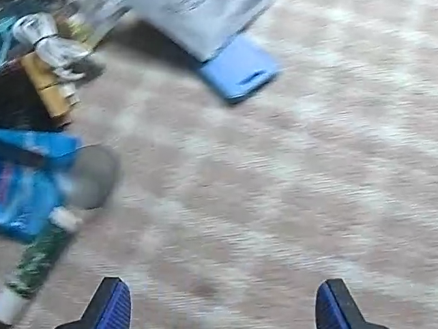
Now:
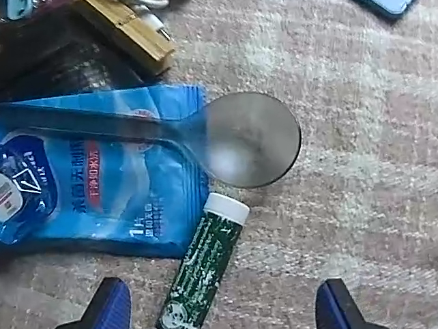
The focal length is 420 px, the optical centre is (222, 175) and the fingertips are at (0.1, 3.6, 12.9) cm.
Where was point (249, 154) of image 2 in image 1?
[94, 188]
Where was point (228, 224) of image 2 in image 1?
[58, 229]
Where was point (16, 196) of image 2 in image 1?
out of view
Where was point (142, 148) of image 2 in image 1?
[33, 171]
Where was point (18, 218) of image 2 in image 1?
out of view
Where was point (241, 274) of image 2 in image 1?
[66, 265]
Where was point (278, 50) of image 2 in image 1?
[139, 118]
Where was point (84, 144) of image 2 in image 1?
[4, 162]
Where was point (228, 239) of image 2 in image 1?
[57, 237]
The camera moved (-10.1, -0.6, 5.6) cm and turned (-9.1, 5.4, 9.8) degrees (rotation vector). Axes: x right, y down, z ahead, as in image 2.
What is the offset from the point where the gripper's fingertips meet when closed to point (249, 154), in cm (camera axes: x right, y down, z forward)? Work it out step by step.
In image 1: (94, 188)
Lens distortion: small
Without the rotation = (94, 188) rotated by (9.1, -5.4, -9.8) degrees = (47, 147)
Disparity in x = 47 - 249 = -202 px
Pixels from centre = 47 - 222 = -175 px
Depth = (focal length × move right - pixels from centre × move ahead) / disparity = (420 × (-10.1) - (-175) × 5.6) / (-202) = (-4242 - (-980)) / (-202) = -3262 / (-202) = 16.1 cm
Right of the camera = (x - centre x) × depth / focal length = (249 - 222) × 16.1 / 420 = 1.0 cm
Down from the camera = (y - centre y) × depth / focal length = (154 - 175) × 16.1 / 420 = -0.8 cm
Offset = (right, down, depth) - fingertips = (1.0, -0.8, 16.1) - (0.1, 3.6, 12.9) = (0.9, -4.4, 3.2) cm
If I closed now, would that point be between the fingertips? no
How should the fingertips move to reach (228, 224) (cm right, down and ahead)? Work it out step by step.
In image 1: (58, 229)
Lens distortion: large, but it has little effect on this depth
Without the rotation = (58, 229) rotated by (9.1, -5.4, -9.8) degrees = (20, 194)
Disparity in x = 20 - 228 = -208 px
Pixels from centre = 20 - 222 = -202 px
Depth = (focal length × move right - pixels from centre × move ahead) / disparity = (420 × (-10.1) - (-202) × 5.6) / (-208) = (-4242 - (-1131.2)) / (-208) = -3110.8 / (-208) = 15.0 cm
Right of the camera = (x - centre x) × depth / focal length = (228 - 222) × 15.0 / 420 = 0.2 cm
Down from the camera = (y - centre y) × depth / focal length = (224 - 175) × 15.0 / 420 = 1.8 cm
Offset = (right, down, depth) - fingertips = (0.2, 1.8, 15.0) - (0.1, 3.6, 12.9) = (0.1, -1.8, 2.1) cm
If I closed now, would that point be between the fingertips? no
